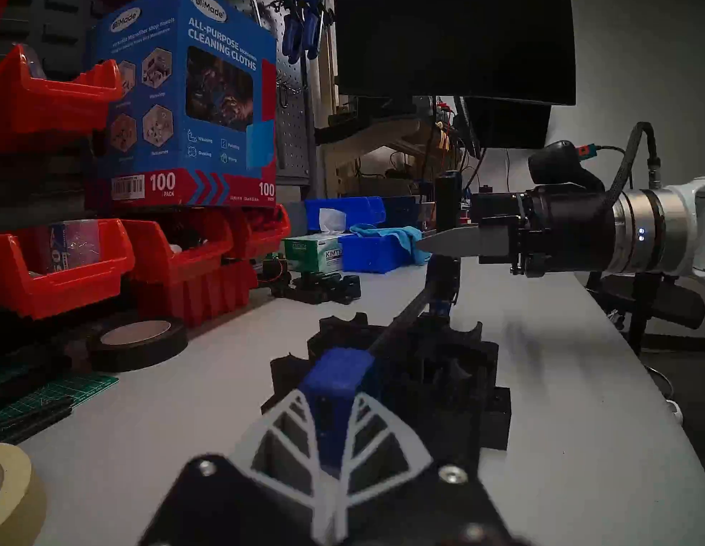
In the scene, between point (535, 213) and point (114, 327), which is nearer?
point (535, 213)

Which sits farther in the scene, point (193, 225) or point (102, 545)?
point (193, 225)

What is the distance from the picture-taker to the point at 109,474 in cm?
17.9

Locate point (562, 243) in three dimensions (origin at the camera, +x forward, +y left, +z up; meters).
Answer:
(0.308, -0.189, 0.028)

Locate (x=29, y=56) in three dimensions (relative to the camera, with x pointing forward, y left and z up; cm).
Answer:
(24.3, 29.1, 20.7)

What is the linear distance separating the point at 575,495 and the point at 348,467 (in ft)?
0.519

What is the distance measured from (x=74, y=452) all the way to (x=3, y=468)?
0.058 meters

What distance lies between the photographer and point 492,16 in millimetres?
758

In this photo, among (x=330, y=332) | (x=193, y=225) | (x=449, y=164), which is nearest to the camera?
(x=330, y=332)

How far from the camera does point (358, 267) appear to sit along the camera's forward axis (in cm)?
75.2

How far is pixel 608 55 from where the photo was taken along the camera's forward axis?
200.0cm

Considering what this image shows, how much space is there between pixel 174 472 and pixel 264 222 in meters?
0.373

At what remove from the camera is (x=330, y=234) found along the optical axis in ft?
2.648

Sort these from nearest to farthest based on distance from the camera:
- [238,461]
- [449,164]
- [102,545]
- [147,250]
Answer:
[238,461], [102,545], [147,250], [449,164]

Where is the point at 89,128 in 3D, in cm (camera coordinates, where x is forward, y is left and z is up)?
(30.9, 26.1, 14.9)

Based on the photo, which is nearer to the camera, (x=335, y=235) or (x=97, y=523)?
(x=97, y=523)

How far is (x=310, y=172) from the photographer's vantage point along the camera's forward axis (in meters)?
0.993

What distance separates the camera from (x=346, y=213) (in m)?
0.858

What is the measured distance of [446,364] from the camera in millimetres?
197

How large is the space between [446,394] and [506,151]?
2.611m

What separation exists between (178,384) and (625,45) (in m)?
3.004

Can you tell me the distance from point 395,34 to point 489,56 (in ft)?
0.750

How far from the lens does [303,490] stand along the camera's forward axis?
7.8 centimetres
